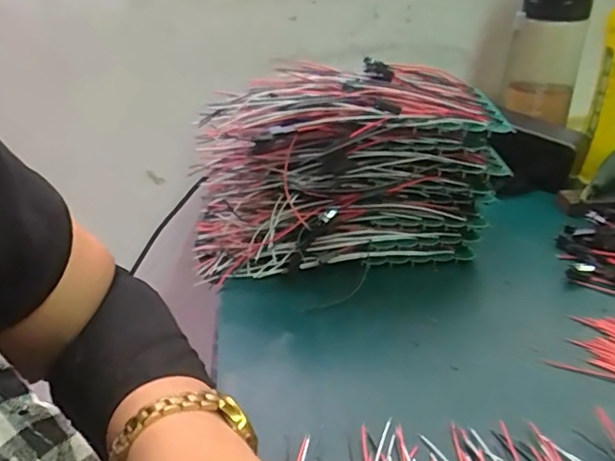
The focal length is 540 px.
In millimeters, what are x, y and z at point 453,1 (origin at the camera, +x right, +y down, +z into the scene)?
(162, -253, 602)

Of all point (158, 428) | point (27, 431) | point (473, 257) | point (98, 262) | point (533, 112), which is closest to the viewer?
point (27, 431)

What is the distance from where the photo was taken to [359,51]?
644 mm

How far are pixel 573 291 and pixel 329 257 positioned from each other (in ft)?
0.614

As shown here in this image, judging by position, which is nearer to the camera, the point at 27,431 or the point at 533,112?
the point at 27,431

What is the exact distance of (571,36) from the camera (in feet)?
1.843

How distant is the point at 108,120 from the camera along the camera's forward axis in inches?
26.47

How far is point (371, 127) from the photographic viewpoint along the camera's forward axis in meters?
0.388

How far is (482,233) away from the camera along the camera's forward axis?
0.433m

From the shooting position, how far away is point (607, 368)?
0.323m

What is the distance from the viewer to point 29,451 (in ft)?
0.449

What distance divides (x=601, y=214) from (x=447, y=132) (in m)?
0.187

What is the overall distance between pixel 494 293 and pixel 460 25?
0.352 m

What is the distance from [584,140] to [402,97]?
0.277 m

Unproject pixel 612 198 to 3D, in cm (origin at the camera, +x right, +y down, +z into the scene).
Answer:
(28.9, -3.0, 49.9)

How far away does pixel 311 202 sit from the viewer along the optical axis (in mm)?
423

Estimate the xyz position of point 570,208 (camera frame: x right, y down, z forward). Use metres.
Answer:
(0.251, -0.021, 0.504)

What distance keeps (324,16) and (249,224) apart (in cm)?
32.0

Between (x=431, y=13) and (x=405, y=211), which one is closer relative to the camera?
(x=405, y=211)

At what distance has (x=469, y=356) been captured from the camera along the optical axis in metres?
0.337

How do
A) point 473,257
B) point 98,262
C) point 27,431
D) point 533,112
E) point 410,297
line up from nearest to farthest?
point 27,431, point 98,262, point 410,297, point 473,257, point 533,112

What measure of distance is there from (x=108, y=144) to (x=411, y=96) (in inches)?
16.73

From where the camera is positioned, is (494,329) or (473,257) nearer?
(494,329)
